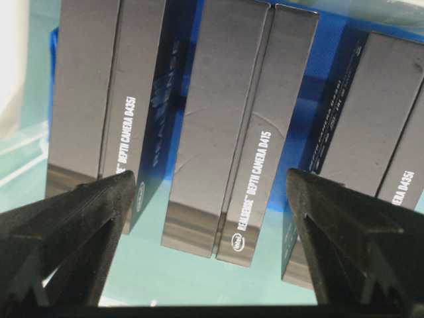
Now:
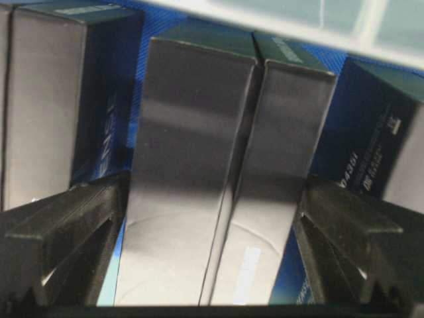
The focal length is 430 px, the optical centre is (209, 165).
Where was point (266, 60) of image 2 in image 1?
[276, 4]
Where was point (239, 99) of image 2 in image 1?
[258, 29]
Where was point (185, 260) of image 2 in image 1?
[221, 140]
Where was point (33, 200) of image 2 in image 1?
[127, 98]
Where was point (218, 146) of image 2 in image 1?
[245, 60]
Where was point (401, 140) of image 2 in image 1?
[360, 58]
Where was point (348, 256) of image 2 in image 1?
on the gripper
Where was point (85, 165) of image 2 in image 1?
[158, 82]
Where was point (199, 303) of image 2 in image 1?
[229, 174]
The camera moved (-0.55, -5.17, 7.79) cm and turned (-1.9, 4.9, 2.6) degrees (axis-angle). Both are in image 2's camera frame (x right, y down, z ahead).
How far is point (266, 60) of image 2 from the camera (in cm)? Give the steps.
In image 1: (276, 4)
Lens distortion: small
Corrected for the turn = (276, 4) rotated by (1.9, -4.9, -2.6) degrees = (232, -13)
Shift in y = -13 − 60 = -73 px
Pixels from centre = -13 − 165 = -178 px
Depth = (focal length × move down − pixels from centre × move ahead) / shift = (430 × (-5.17) − (-178) × 7.79) / (-73) = (-2223.1 − (-1386.62)) / (-73) = -836.48 / (-73) = 11.5 cm
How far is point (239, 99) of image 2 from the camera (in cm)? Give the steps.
In image 1: (258, 29)
Lens distortion: small
Corrected for the turn = (258, 29) rotated by (1.9, -4.9, -2.6) degrees = (215, 13)
Shift in y = 13 − 99 = -86 px
Pixels from centre = 13 − 165 = -152 px
Depth = (focal length × move down − pixels from centre × move ahead) / shift = (430 × (-5.17) − (-152) × 7.79) / (-86) = (-2223.1 − (-1184.08)) / (-86) = -1039.02 / (-86) = 12.1 cm
